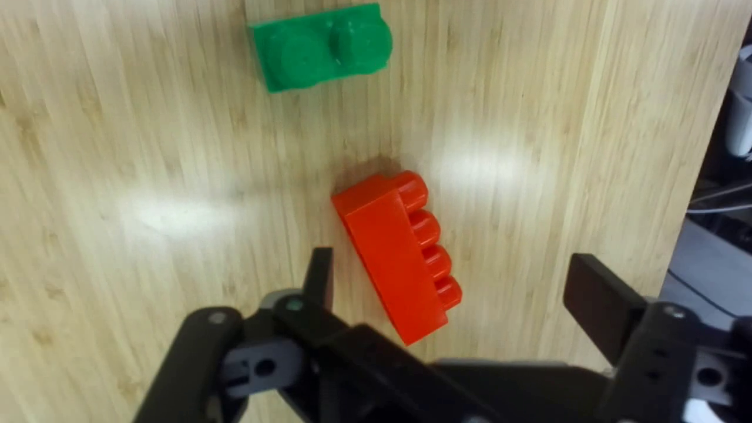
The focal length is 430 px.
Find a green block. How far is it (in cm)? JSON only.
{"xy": [327, 46], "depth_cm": 20.1}
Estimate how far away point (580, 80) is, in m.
0.313
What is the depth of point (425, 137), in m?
0.287
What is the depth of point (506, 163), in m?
0.320
